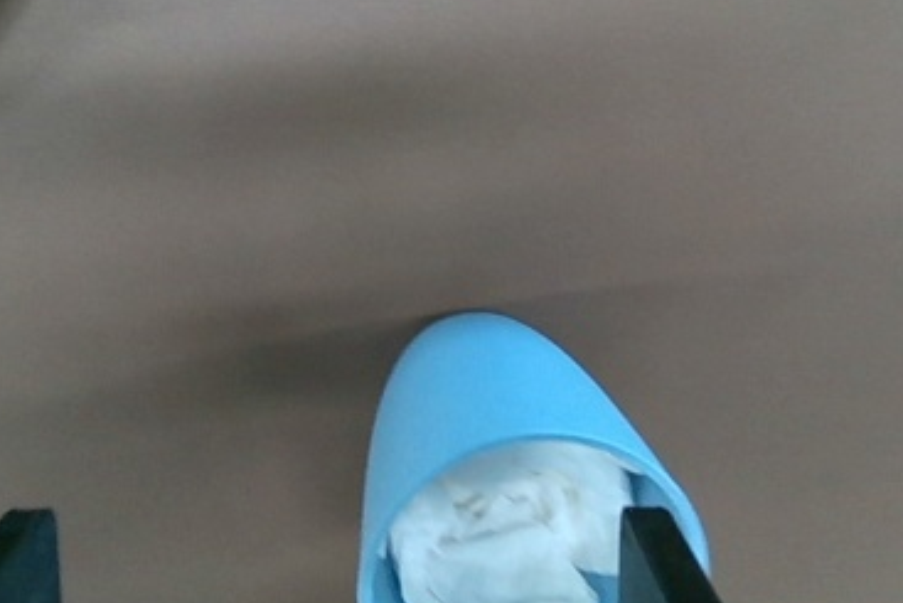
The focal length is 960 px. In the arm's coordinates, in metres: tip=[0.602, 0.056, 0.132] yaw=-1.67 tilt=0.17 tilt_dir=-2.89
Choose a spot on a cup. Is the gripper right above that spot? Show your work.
Cup: pixel (478, 385)
Going straight down, the gripper lands at: (342, 261)
Error right in the picture ≈ 0.034 m
Error up in the picture ≈ -0.012 m
Picture right, in the arm's axes = (cos(yaw), sin(yaw)) = (cos(-1.67), sin(-1.67)) = (-0.099, -0.995)
Picture up, in the arm's axes = (-sin(yaw), cos(yaw)) = (0.995, -0.099)
Move = error right × picture right + error up × picture up = 0.034 × (-0.099, -0.995) + (-0.012) × (0.995, -0.099) = (-0.015, -0.033) m
Goal = tip + move = (0.602, 0.056) + (-0.015, -0.033) = (0.587, 0.023) m
Distance to move = √((-0.015)² + (-0.033)²) = 0.036 m
Lined up (within 0.02 m)? 0.036 ≥ 0.02, so no
